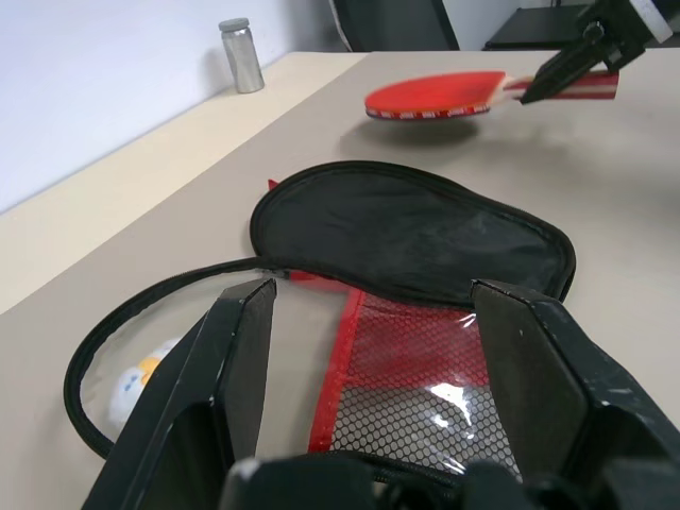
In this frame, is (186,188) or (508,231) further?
(186,188)

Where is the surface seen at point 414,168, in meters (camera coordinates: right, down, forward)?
(0.078, -0.095, 0.430)

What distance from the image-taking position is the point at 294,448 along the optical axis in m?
0.20

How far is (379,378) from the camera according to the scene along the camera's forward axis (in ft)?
0.72

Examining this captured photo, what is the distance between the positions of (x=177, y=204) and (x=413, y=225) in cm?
25.3

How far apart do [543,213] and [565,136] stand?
140mm

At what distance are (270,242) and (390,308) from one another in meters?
0.14

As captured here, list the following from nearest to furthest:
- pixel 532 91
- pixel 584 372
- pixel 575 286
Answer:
pixel 584 372 < pixel 575 286 < pixel 532 91

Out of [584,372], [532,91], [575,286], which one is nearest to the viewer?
[584,372]

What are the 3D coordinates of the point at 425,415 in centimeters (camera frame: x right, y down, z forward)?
(4.1, 7.3, 19.7)

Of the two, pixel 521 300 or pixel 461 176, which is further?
pixel 461 176

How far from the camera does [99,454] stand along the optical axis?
213 mm

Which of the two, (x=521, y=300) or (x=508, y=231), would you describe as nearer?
(x=521, y=300)

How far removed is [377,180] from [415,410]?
0.857ft

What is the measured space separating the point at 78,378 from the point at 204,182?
10.81 inches

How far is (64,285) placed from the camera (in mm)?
363

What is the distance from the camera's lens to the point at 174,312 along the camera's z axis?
11.93 inches

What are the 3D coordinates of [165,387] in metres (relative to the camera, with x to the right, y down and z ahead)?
(-0.026, 0.019, 0.062)

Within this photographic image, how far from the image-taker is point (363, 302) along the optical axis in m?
0.27

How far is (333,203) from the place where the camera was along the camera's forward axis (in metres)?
0.39

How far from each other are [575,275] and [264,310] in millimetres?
269

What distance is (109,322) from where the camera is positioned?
28.6 centimetres

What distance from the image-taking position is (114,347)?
0.930 feet
